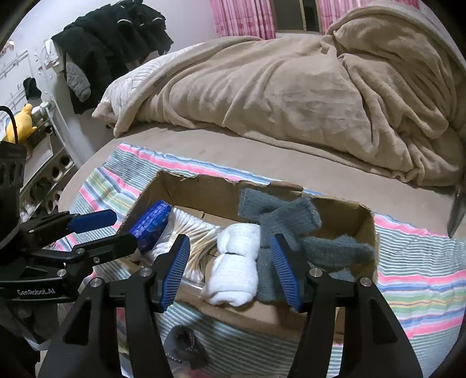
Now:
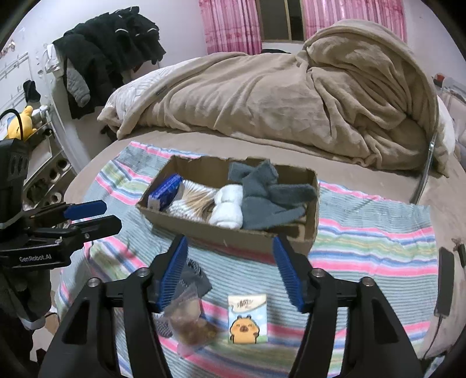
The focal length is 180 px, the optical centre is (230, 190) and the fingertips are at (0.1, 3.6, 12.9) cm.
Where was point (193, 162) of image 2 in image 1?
[188, 181]
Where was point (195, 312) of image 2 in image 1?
out of view
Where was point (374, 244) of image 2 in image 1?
[417, 302]
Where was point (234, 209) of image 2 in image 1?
[245, 269]
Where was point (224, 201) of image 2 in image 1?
[232, 252]
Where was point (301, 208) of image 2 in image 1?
[347, 272]
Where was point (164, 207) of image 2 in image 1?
[147, 251]
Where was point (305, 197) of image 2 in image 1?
[359, 260]
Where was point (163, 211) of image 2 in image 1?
[145, 257]
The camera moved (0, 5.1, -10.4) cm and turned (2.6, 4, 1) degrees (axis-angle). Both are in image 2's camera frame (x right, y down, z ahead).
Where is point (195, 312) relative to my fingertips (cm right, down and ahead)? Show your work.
Same point in image 1: out of view, so can't triangulate
Depth by eye ~ 17.6 cm
Right of the camera ~ -4.2 cm
Down from the camera ~ 14.5 cm
From the fingertips = (right, down, depth) - fingertips = (-4.2, 14.5, 17.6) - (0.1, 3.6, 12.9) = (-4.3, 10.9, 4.7) cm
Would closing now pinch that exact spot? no
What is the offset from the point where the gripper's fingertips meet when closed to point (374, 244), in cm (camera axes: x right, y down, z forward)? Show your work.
Same point in image 1: (417, 302)
Lens distortion: too large to triangulate
Depth by eye ~ 19.9 cm
Right of the camera ~ 22.0 cm
Down from the camera ~ 8.3 cm
From the fingertips = (right, down, depth) - fingertips = (22.0, 8.3, 19.9) - (0.1, 3.6, 12.9) = (21.9, 4.7, 7.0) cm
Would closing now pinch that exact spot? no
